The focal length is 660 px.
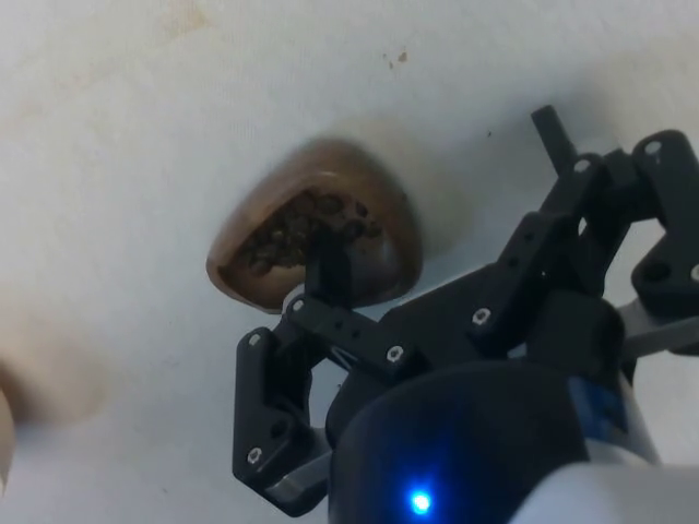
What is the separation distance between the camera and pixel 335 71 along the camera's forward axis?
0.245m

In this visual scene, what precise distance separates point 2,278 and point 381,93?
0.216m

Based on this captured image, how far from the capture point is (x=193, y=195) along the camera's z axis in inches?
11.40

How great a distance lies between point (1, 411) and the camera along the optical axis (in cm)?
36.7

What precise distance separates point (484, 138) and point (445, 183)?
26 mm

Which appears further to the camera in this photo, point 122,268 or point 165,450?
point 165,450

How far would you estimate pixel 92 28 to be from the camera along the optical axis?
0.795ft

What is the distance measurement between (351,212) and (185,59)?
0.089 meters

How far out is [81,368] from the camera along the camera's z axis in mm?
378

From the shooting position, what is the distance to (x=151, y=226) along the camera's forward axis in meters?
0.303

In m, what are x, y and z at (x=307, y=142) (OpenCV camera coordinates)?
(-0.018, -0.053, 0.266)

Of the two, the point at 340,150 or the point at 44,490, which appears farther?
the point at 44,490

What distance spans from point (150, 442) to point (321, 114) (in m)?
0.263

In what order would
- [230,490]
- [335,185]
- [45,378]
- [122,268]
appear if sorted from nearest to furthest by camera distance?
[335,185], [122,268], [45,378], [230,490]

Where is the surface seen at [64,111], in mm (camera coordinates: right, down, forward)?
(-114, -64, 267)

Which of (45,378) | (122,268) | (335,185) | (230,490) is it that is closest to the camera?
(335,185)

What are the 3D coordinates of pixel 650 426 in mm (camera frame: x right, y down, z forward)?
(163, 83, 365)

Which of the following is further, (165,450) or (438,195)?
(165,450)

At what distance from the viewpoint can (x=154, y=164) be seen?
0.280m

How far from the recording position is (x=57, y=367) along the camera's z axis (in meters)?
0.379

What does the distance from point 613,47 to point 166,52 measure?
0.159 m

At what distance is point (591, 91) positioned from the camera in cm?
24.2

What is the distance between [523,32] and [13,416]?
0.369m
